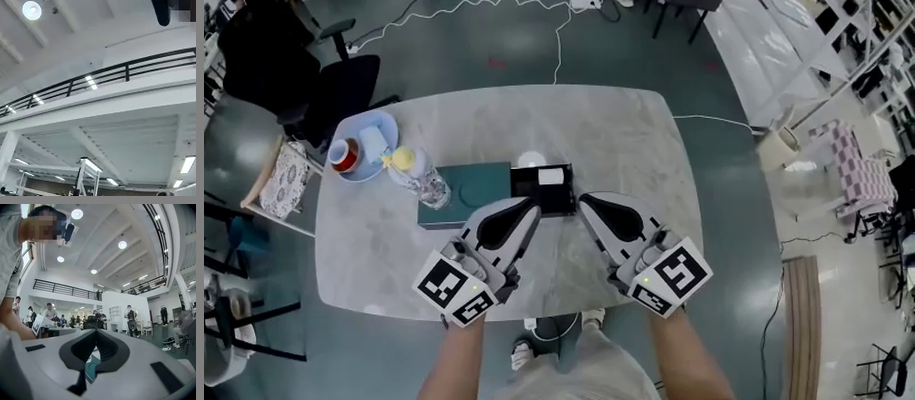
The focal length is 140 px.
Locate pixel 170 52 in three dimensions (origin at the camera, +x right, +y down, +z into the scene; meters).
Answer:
(1.432, -0.925, 2.831)

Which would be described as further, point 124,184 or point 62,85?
point 124,184

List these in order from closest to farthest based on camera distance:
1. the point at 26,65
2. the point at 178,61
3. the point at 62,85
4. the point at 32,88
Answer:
1. the point at 178,61
2. the point at 62,85
3. the point at 26,65
4. the point at 32,88

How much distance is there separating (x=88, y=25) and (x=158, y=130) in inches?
162.69

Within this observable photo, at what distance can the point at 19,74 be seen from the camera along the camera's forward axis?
18.164 ft

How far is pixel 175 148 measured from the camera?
2762mm

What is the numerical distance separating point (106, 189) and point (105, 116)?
621.1cm

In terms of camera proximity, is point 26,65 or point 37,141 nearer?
point 37,141

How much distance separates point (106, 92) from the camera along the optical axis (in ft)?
7.523

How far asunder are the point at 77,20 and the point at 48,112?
3696mm

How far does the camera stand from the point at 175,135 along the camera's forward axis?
9.063 feet

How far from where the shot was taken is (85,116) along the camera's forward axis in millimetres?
2285

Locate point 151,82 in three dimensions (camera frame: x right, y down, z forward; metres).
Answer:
(0.762, -0.238, 2.085)

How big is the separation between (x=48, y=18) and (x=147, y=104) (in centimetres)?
479.0

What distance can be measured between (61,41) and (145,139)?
4.479 metres

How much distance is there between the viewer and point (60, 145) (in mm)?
3951

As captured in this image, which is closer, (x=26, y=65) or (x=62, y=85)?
(x=62, y=85)

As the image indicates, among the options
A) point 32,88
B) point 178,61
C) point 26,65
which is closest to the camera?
point 178,61

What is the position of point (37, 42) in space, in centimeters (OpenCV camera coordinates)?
(-235.0, -236.6, 557.3)

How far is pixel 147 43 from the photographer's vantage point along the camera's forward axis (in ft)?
11.771

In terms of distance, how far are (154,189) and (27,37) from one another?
28.197 feet

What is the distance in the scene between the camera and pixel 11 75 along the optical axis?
585.1 cm

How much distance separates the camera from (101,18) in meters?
4.801
